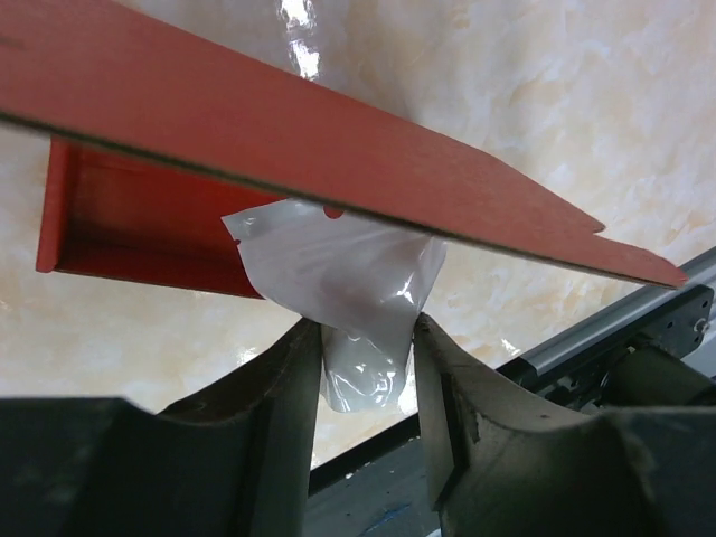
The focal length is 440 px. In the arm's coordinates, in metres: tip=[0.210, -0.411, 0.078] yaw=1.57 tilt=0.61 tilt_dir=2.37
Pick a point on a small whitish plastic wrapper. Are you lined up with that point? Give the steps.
Small whitish plastic wrapper: pixel (359, 274)
Going straight down, the gripper lands at: (366, 325)
Gap right in the image: about -0.007 m
Gap up in the image: about 0.025 m
Image right, in the arm's axes = (cos(yaw), sin(yaw)) = (cos(1.57), sin(1.57)) = (0.001, 1.000)
Image up, in the arm's axes = (-sin(yaw), cos(yaw)) = (-1.000, 0.001)
Move = gap right * image right + gap up * image up = -0.007 * (0.001, 1.000) + 0.025 * (-1.000, 0.001) = (-0.025, -0.007) m
Target = tip + move = (0.210, -0.411) + (-0.025, -0.007) = (0.185, -0.418) m
Distance to move = sqrt((-0.025)^2 + (-0.007)^2) = 0.026 m
Lined up (within 0.02 m)? 0.026 >= 0.02, so no
